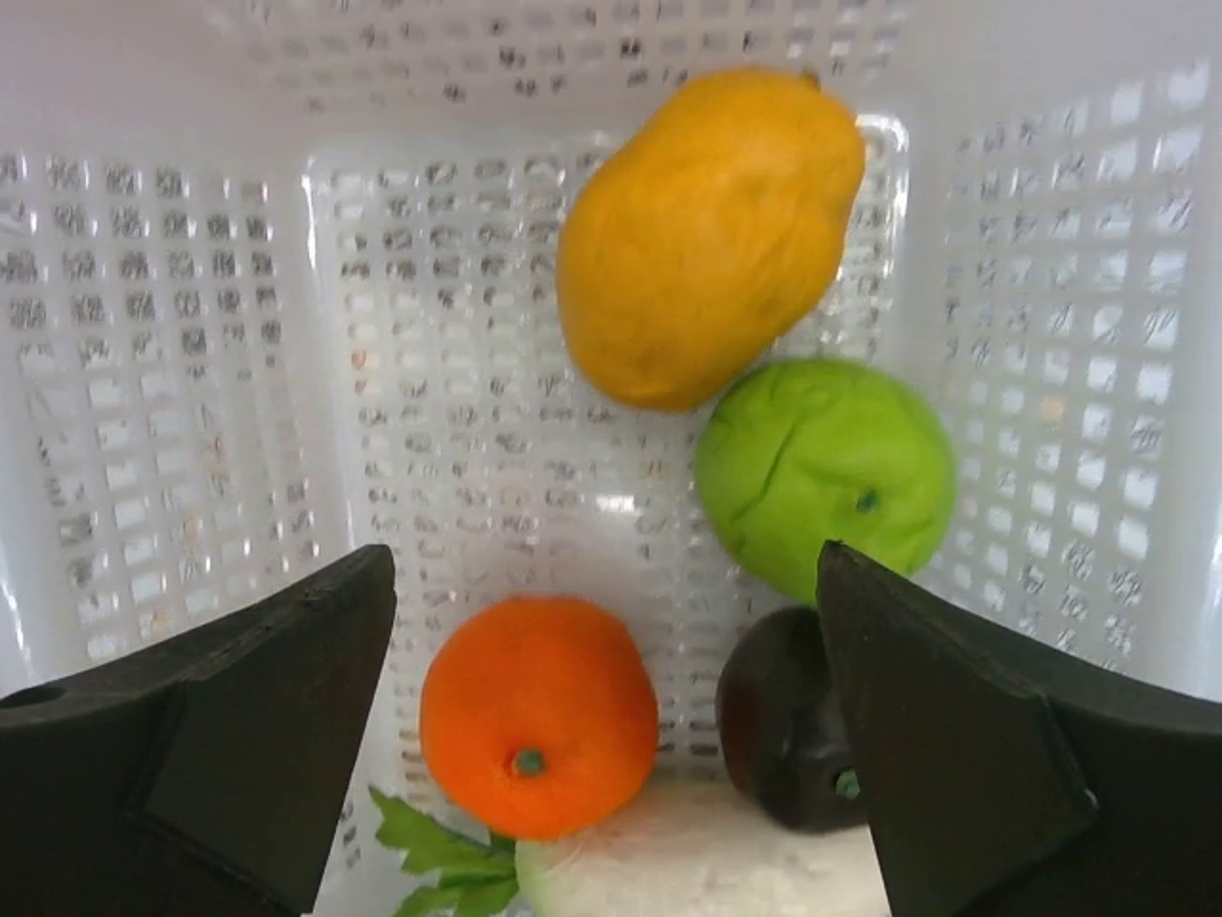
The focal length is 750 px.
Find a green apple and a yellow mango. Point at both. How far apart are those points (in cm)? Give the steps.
Green apple: pixel (821, 449), depth ≈ 17.4 cm
Yellow mango: pixel (701, 239), depth ≈ 17.0 cm
Difference in the image plane ≈ 5.5 cm
Depth difference = 17.4 - 17.0 = 0.4 cm
Total distance = √(difference in the image plane² + depth difference²) = √(5.5² + 0.4²) = 5.5 cm
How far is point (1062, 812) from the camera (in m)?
0.068
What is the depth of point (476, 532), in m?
0.259
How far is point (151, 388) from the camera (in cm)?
19.6
